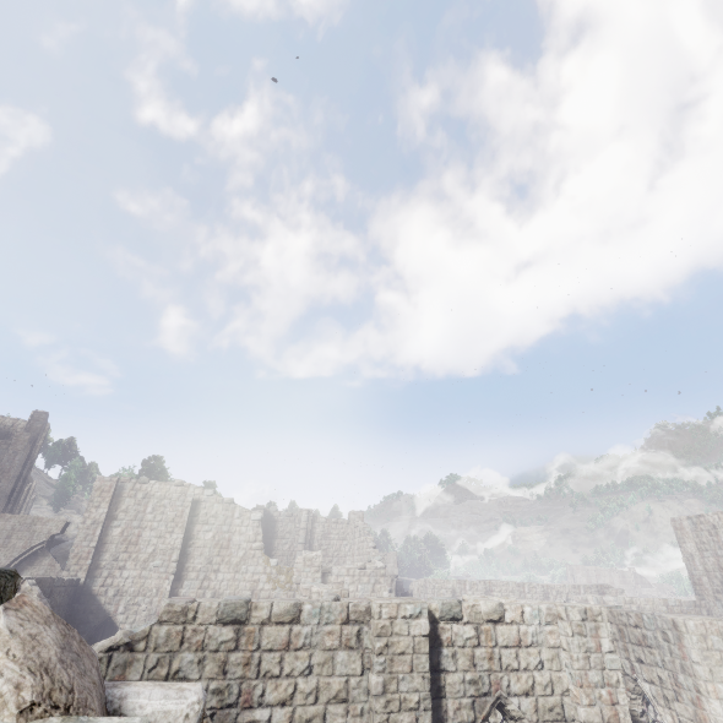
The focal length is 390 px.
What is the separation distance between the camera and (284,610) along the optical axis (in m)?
9.01

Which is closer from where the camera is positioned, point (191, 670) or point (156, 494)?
point (191, 670)

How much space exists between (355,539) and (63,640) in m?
36.8

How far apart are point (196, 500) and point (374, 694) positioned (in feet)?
74.7

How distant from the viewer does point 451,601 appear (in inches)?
387

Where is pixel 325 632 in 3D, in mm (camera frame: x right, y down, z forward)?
(-825, 6264, 8996)

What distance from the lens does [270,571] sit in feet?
87.2

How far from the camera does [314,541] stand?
3657 cm

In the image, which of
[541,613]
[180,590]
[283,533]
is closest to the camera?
[541,613]

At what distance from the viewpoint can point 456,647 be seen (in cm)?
940

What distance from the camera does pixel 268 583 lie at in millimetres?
26204

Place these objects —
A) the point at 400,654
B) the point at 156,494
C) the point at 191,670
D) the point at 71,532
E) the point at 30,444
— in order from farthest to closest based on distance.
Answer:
the point at 71,532, the point at 30,444, the point at 156,494, the point at 400,654, the point at 191,670

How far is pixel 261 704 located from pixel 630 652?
39.5ft

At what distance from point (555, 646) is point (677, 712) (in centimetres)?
443

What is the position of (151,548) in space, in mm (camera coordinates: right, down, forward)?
(-13687, 12294, 25727)

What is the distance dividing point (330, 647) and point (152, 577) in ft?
69.8

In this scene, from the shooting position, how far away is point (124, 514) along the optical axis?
26.3m

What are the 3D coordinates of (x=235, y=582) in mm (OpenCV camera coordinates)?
(-8246, 14655, 25872)

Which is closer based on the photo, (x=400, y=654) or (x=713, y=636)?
(x=400, y=654)

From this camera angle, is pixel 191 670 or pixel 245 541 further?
pixel 245 541

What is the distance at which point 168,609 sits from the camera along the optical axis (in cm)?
856

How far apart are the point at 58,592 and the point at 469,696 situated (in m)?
23.2

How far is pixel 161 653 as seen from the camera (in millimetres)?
8211
